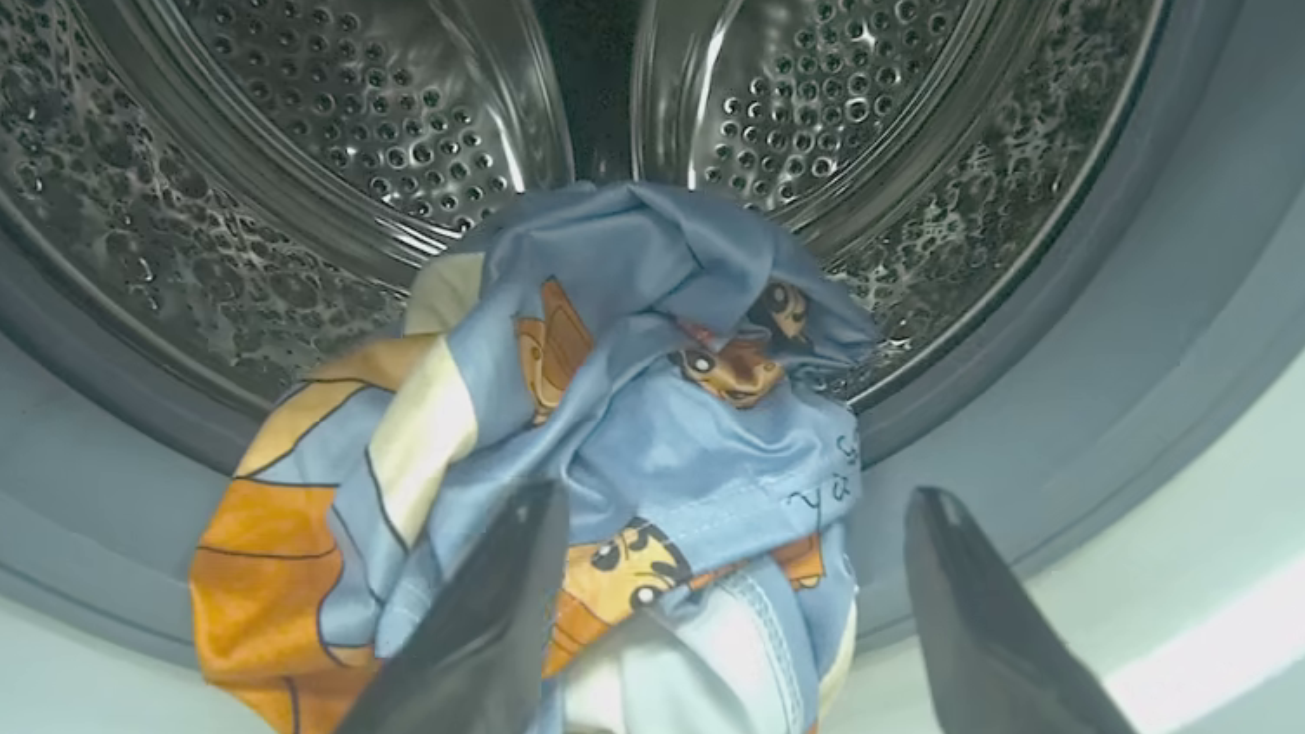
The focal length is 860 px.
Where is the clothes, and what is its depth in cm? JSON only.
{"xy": [625, 505], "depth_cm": 21.0}
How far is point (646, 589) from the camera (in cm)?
20.0
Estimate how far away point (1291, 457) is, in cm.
21.8
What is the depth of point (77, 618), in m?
0.20
